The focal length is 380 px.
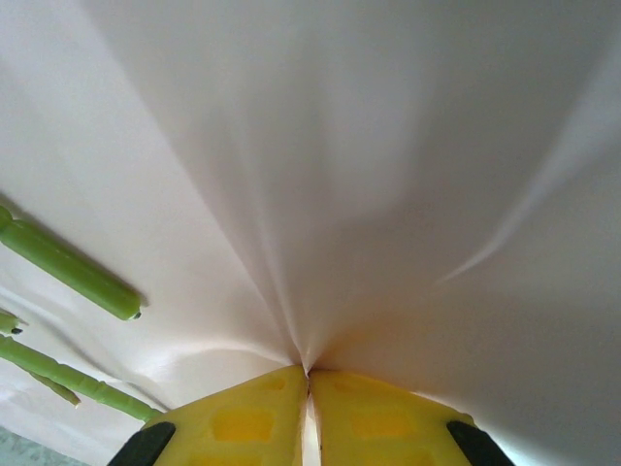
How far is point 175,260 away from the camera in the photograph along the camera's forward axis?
0.236 ft

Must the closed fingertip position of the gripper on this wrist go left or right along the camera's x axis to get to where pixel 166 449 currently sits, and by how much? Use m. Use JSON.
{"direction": "left", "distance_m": 0.022}

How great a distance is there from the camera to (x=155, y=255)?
0.238 ft

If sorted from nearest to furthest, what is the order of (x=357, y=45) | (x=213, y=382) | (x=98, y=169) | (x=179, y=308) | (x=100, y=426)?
1. (x=357, y=45)
2. (x=98, y=169)
3. (x=179, y=308)
4. (x=213, y=382)
5. (x=100, y=426)

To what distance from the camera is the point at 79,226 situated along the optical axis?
7.3 cm

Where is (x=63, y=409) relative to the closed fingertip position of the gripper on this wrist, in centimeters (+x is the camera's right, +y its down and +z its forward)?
(-11.7, 4.6, 8.5)

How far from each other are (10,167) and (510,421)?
4.32 inches

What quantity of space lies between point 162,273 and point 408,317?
0.048 m

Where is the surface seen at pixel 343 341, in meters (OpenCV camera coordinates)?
(0.007, 0.021, 0.076)

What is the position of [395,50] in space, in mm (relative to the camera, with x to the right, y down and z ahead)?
(9, -19, 40)

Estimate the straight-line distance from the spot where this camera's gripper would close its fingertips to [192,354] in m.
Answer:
0.032

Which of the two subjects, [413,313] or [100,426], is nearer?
[413,313]

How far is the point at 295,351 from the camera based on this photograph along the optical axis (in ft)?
0.271

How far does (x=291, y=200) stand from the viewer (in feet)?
0.179

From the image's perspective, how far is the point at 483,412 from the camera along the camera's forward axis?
81 mm

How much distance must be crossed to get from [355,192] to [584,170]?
0.026 metres

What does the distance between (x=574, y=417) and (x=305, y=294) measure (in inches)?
2.29

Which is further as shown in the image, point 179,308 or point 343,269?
point 179,308

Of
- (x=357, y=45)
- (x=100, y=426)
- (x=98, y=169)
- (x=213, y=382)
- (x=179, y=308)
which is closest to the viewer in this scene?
(x=357, y=45)

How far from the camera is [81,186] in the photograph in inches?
2.57

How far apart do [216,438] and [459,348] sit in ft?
0.145

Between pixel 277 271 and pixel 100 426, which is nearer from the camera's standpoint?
pixel 277 271

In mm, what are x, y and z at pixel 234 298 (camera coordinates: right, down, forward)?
(-15, 12, 76)

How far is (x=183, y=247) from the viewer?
0.224 feet

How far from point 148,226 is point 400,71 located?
4.9 centimetres

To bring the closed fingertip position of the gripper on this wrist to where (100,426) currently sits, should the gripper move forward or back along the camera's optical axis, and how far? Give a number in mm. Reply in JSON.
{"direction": "forward", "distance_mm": 86}

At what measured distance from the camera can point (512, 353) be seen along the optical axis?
6.6 cm
